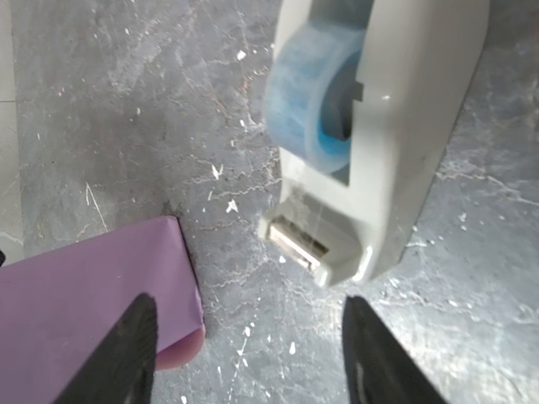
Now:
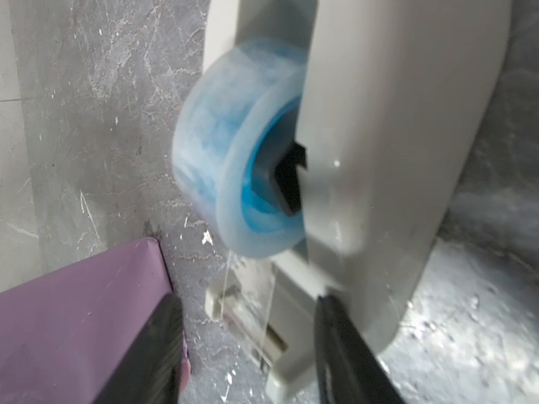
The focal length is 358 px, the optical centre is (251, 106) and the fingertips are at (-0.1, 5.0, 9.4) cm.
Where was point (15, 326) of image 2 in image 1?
[56, 284]
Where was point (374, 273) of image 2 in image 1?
[396, 195]
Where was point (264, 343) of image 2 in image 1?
[310, 252]
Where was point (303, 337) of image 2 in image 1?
[341, 245]
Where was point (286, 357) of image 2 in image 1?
[330, 256]
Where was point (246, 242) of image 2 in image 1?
[319, 157]
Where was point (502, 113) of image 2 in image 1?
[483, 78]
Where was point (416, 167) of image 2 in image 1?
[430, 108]
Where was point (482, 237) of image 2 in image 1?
[469, 167]
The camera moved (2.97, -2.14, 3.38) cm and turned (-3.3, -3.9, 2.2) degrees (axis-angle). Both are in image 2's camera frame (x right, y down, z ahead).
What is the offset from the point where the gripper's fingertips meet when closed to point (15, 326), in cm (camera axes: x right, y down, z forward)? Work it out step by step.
Match in image 1: (56, 284)
Lens distortion: small
With the camera's turn undone = (56, 284) rotated by (3.3, 3.9, -2.2) degrees = (97, 260)
Parallax in x = 97 - 15 = 82 px
Pixels from centre = 97 - 251 = -154 px
Depth = (focal length * move right - pixels from centre * move ahead) / parallax = (358 * 2.97 - (-154) * 3.38) / 82 = (1063.26 - (-520.52)) / 82 = 1583.78 / 82 = 19.3 cm
Right of the camera: about -12.7 cm
Down from the camera: about 11.1 cm
From the fingertips = (right, down, depth) - fingertips = (-12.7, 11.1, 19.3) - (-0.1, 5.0, 9.4) = (-12.6, 6.1, 9.9) cm
Between the fingers? no
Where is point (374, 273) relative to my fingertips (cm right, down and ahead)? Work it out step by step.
Match in image 1: (396, 195)
Lens distortion: small
With the camera's turn undone = (396, 195) rotated by (3.3, 3.9, -2.2) degrees = (426, 170)
Parallax in y = 170 - 273 = -103 px
Pixels from centre = 170 - 106 = 64 px
Depth = (focal length * move down - pixels from centre * move ahead) / parallax = (358 * (-2.14) - 64 * 3.38) / (-103) = (-766.12 - 216.32) / (-103) = -982.44 / (-103) = 9.5 cm
Right of the camera: about 3.3 cm
Down from the camera: about 4.2 cm
From the fingertips = (right, down, depth) - fingertips = (3.3, 4.2, 9.5) - (-0.1, 5.0, 9.4) = (3.4, -0.8, 0.1) cm
Between the fingers? maybe
